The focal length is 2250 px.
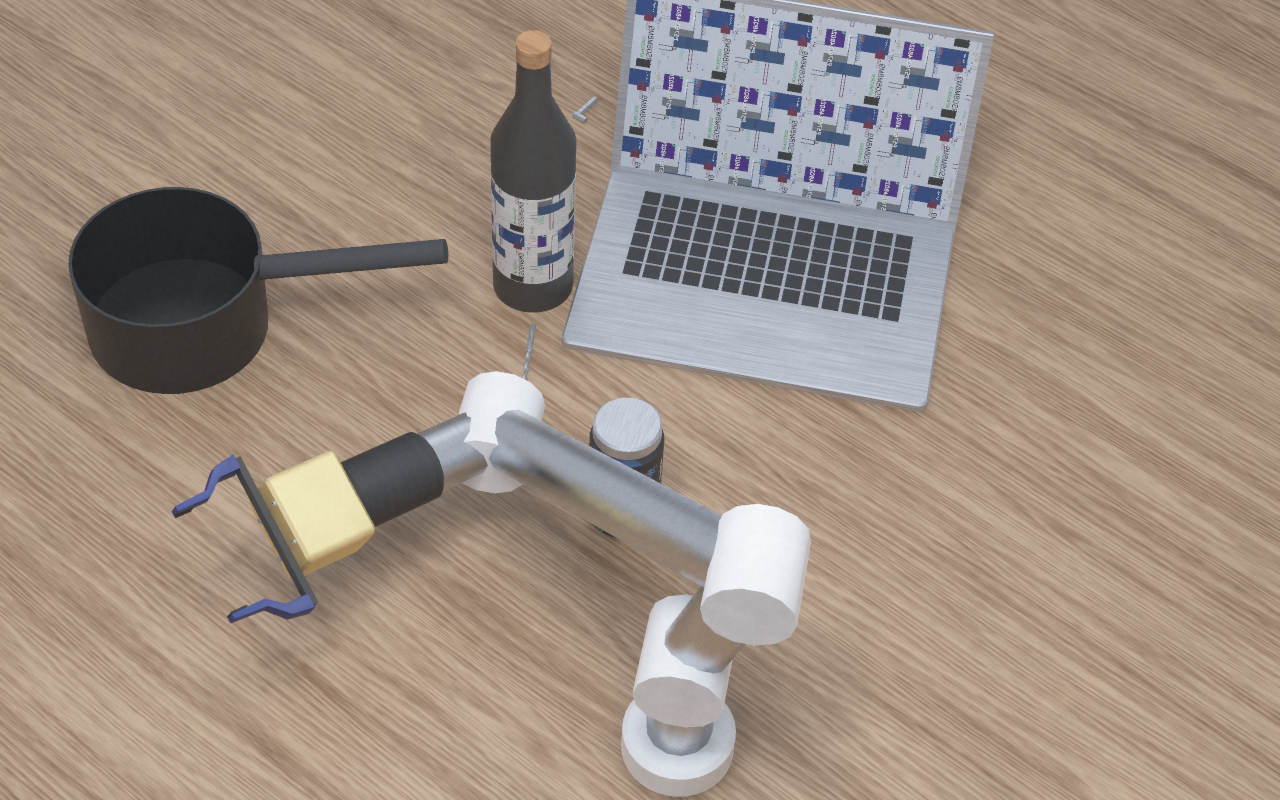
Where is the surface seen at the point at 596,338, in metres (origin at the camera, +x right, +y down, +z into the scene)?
(-0.040, -0.057, 2.075)

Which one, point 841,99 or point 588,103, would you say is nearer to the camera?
point 841,99

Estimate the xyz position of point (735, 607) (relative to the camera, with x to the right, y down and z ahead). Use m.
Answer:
(0.067, 0.146, 1.583)

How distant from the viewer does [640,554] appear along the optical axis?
193.8 cm

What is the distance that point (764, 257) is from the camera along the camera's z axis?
84.49 inches

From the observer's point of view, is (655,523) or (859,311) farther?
(859,311)

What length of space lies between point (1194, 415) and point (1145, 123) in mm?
383

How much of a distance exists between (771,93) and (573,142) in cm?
24.6

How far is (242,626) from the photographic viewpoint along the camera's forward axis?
187.6 centimetres

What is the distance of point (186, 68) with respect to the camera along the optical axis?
2.30 meters

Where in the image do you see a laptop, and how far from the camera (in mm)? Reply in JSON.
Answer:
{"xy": [782, 195], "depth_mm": 2192}

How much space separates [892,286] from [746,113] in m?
0.22

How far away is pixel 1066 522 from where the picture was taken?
1.98m

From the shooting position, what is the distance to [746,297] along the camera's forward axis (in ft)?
6.94

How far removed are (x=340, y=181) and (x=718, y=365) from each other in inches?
17.06

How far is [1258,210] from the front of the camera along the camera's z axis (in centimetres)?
222.9

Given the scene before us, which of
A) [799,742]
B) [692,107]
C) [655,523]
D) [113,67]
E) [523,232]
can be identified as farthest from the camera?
[113,67]

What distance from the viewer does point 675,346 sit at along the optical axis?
2.07 meters
